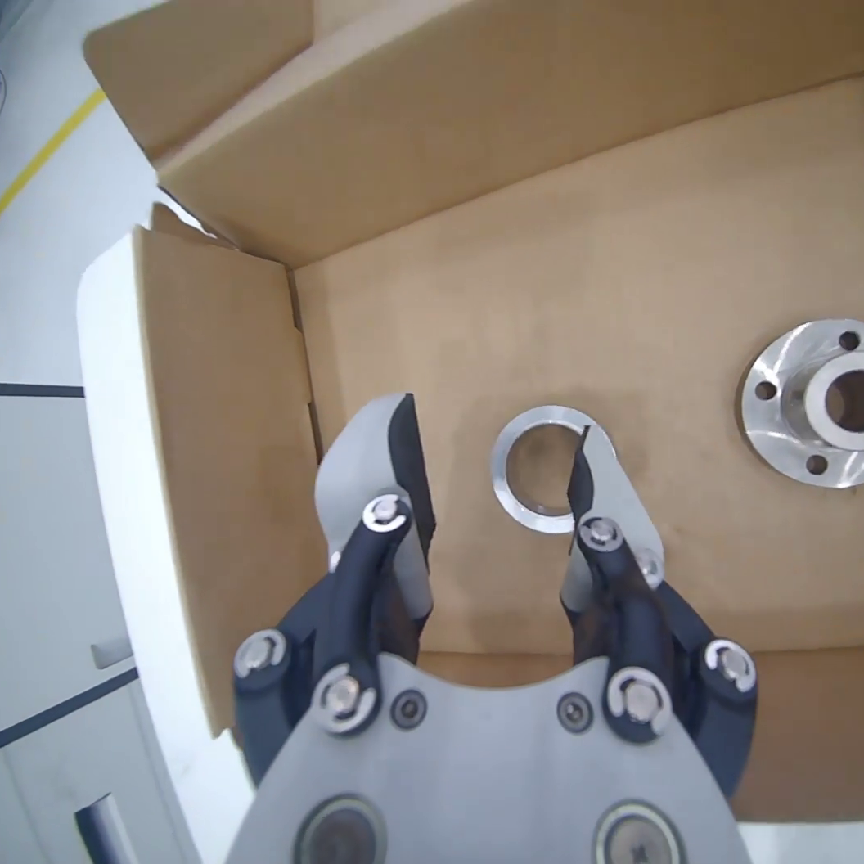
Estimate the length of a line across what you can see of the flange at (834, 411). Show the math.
Physical size: about 5.7 cm
Endpoints: (834, 320), (834, 488)
Apparent size = 488 - 320 = 168 px
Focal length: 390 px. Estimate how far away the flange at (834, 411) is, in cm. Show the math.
Distance from the camera = focal length * physical size / apparent size = 390 * 5.7 / 168 = 13.2 cm
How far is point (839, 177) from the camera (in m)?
0.127
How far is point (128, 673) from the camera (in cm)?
48.3
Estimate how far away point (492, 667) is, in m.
0.169
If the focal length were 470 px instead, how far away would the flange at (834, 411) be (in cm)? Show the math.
Distance from the camera = focal length * physical size / apparent size = 470 * 5.7 / 168 = 15.9 cm
